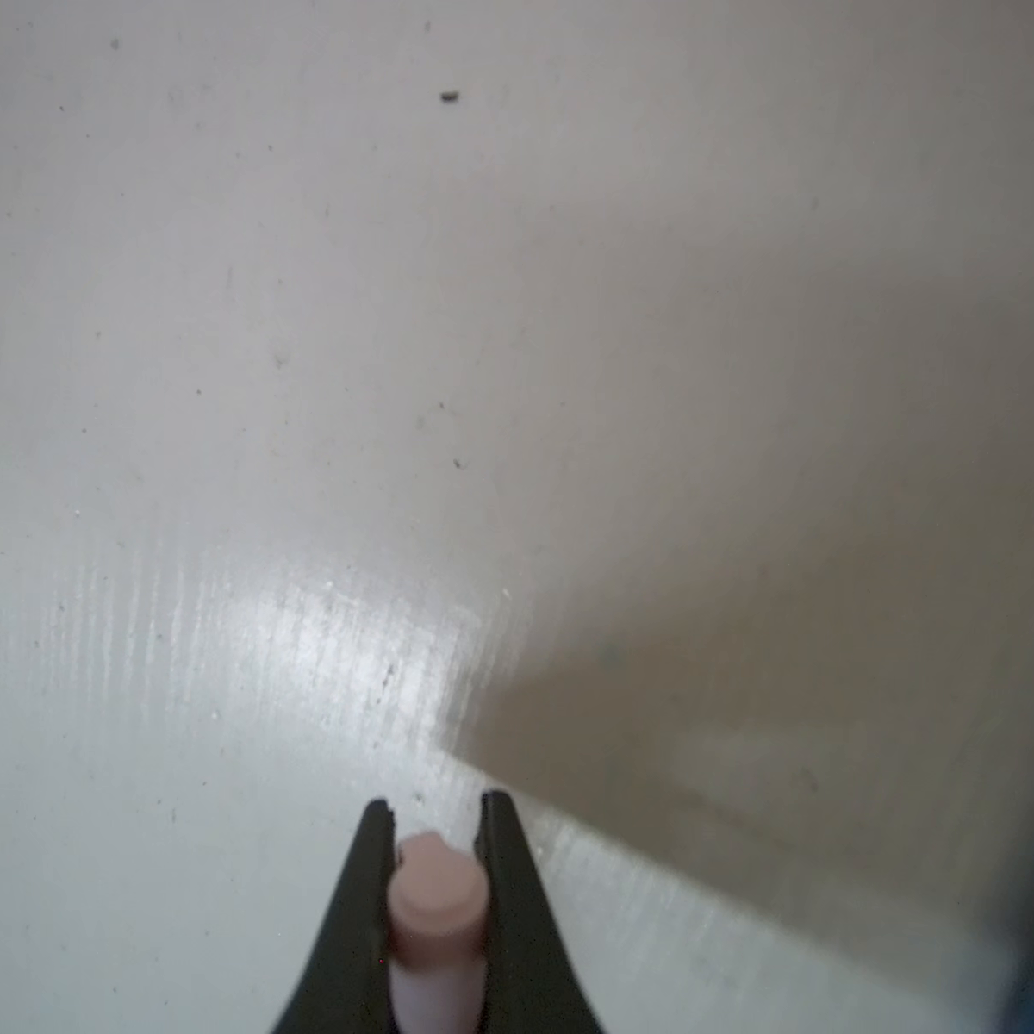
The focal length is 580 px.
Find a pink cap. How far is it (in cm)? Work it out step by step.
Position in the image: (438, 885)
Edge pixels: (389, 903), (488, 895)
Size in the image = √((488 − 389)² + (903 − 895)²) = 99 px
Real size ≈ 1.2 cm
Depth = focal length × real size ÷ size in the image = 580 × 1.2 ÷ 99 = 7.0 cm
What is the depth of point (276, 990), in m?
0.136
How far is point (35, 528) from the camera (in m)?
0.137
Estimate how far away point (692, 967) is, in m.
0.104
